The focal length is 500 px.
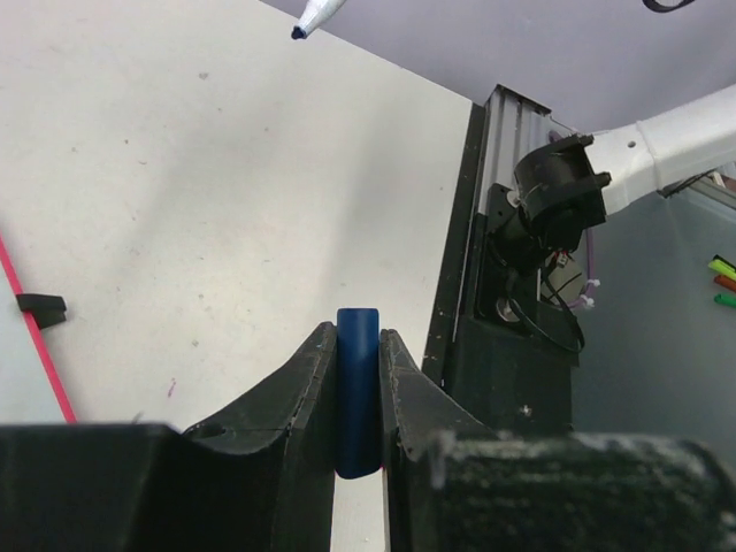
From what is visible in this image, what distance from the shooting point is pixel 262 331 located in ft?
1.414

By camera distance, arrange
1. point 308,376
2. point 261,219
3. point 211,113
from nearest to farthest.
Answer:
point 308,376
point 261,219
point 211,113

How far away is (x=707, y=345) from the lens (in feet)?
2.003

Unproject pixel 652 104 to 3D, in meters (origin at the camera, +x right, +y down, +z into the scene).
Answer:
(0.415, -0.251, 0.714)

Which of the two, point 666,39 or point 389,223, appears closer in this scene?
point 389,223

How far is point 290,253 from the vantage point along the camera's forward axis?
48.1cm

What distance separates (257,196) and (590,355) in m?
0.394

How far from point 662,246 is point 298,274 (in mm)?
524

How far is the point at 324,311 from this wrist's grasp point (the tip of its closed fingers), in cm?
31.4

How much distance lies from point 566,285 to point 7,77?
617 millimetres

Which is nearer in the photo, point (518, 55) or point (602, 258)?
point (602, 258)

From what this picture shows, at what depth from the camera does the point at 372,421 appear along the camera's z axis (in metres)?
0.122

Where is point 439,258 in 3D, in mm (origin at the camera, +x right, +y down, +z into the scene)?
(78, -19, 540)

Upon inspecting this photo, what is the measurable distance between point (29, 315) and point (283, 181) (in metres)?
0.262

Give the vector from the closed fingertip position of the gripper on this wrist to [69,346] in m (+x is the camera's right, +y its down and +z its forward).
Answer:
(-0.222, 0.034, 0.225)

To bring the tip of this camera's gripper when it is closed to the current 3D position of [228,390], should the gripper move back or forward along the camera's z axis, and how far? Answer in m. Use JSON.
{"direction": "forward", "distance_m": 0.246}

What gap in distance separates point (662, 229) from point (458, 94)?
1.180 ft

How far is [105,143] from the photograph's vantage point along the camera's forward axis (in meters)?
0.476

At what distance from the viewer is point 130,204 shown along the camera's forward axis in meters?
0.452

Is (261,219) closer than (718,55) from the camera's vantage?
Yes

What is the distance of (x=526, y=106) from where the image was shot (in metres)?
0.746

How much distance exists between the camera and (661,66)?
0.667 metres

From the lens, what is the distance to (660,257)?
670 millimetres

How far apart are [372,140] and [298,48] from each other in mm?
166

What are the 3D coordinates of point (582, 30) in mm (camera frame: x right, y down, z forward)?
(284, -325, 652)

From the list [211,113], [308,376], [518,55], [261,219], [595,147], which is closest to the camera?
[308,376]

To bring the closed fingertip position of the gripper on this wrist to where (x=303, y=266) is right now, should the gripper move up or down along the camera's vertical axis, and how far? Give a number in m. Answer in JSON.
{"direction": "up", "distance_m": 0.028}
